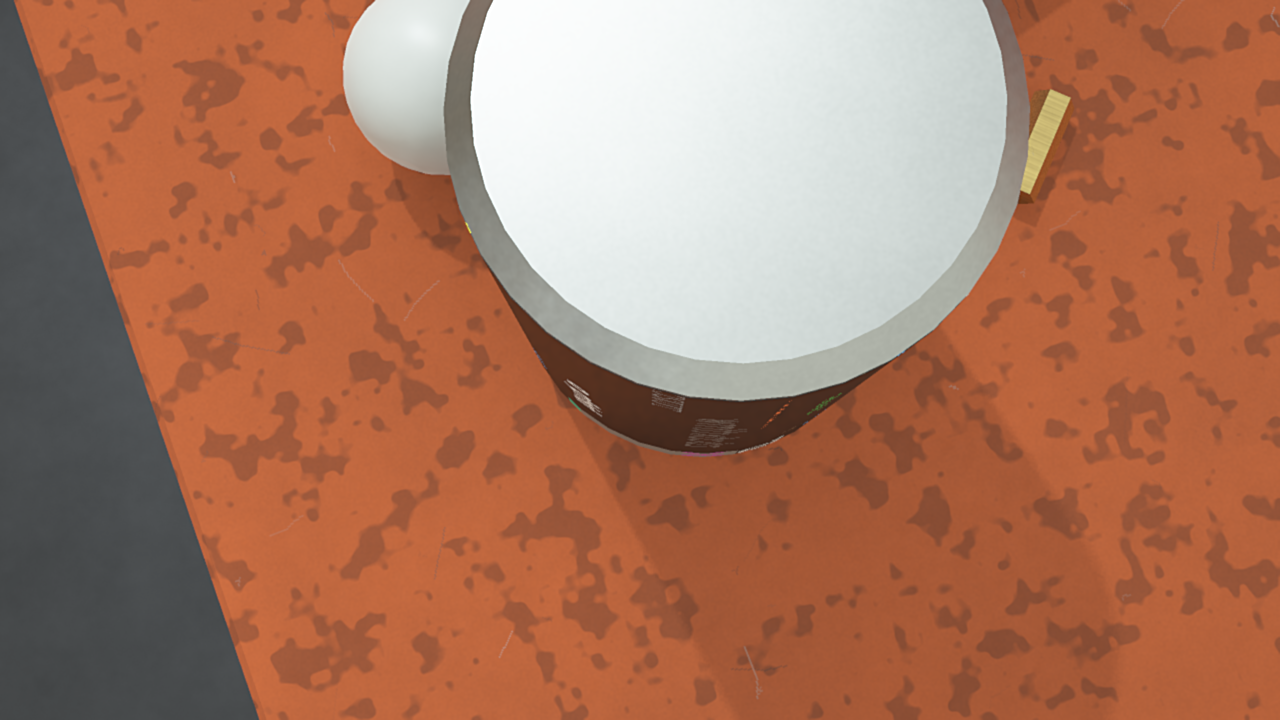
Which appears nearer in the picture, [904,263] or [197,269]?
[904,263]

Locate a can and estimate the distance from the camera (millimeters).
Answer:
(732, 194), 155 millimeters

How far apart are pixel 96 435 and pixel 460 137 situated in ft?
3.493

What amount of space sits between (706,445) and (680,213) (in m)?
0.079

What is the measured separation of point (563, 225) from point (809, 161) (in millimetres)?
31

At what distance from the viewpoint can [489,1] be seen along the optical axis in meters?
0.159

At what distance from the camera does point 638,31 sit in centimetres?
15.8

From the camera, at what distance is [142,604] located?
1096 mm

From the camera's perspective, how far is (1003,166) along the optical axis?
0.156m

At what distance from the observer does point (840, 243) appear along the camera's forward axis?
15.4 centimetres

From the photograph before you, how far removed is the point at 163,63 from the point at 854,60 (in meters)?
0.175

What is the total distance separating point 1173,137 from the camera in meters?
0.270

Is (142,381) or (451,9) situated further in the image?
(142,381)

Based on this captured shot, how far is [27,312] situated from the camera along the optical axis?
1.132 metres

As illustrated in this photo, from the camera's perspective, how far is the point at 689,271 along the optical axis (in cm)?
15.4

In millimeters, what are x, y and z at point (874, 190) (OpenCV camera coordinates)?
(29, -21, 155)

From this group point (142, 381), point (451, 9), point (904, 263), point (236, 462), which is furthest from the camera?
point (142, 381)

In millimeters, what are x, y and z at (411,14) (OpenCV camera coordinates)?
(-42, -64, 235)
